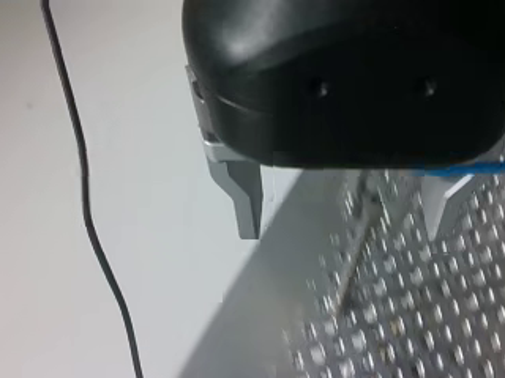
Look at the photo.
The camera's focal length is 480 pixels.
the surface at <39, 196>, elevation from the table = 0.0 cm
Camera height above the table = 31.2 cm
